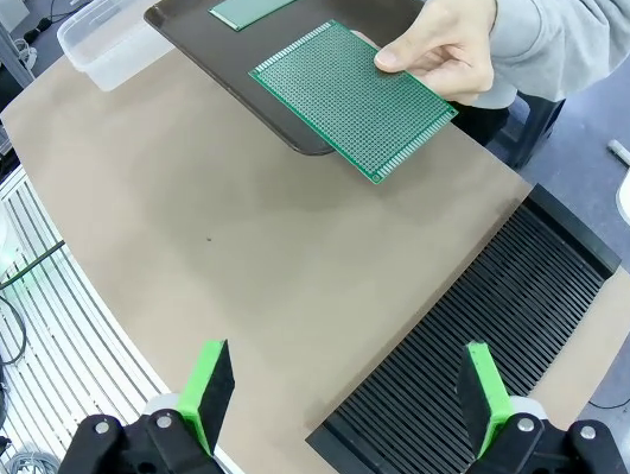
Which is farther out, pixel (239, 280) or pixel (185, 120)? Answer: pixel (185, 120)
Which is farther out, pixel (585, 134) or pixel (318, 466)? Answer: pixel (585, 134)
Which is farther out, pixel (600, 410) or pixel (260, 412)? Answer: pixel (600, 410)
If I'm looking through this camera, how far away is pixel (528, 347) (cm)? Answer: ~50.9 cm
